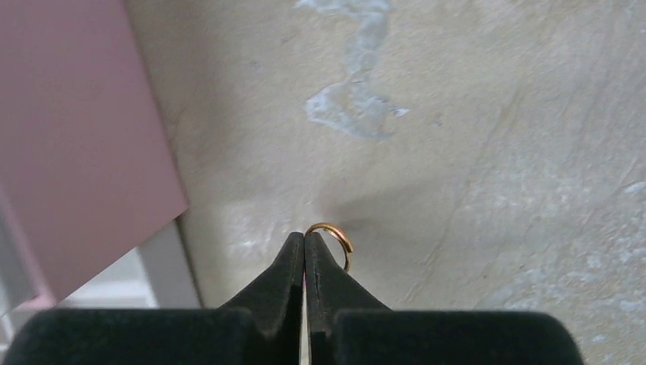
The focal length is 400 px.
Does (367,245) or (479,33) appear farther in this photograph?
(367,245)

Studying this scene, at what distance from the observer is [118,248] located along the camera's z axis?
12.8 cm

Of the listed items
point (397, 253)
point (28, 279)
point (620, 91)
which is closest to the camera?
point (28, 279)

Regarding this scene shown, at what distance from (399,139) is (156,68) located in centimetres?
10.1

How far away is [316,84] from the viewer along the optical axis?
5.91 inches

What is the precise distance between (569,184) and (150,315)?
0.153 metres

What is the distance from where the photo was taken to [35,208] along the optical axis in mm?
101

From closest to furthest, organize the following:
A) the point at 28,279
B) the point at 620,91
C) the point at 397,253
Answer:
the point at 28,279
the point at 620,91
the point at 397,253

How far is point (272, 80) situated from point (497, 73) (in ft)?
0.263

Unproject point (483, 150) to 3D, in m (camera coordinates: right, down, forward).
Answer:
(0.058, -0.011, 0.147)

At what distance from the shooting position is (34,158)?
10.3cm

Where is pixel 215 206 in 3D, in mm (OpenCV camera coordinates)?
(-47, 11, 173)

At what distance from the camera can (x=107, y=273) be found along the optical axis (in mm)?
182

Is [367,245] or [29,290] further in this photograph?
[367,245]

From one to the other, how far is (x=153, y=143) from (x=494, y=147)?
13.1cm

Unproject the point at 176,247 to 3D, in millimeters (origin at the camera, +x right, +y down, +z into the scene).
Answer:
(-64, 28, 169)

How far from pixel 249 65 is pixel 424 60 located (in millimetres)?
65

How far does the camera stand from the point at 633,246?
5.80 inches

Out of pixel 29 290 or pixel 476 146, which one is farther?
pixel 476 146

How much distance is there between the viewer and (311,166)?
0.160 metres

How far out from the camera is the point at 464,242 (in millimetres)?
158

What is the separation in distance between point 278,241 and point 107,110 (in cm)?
8.4

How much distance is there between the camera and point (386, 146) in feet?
0.500
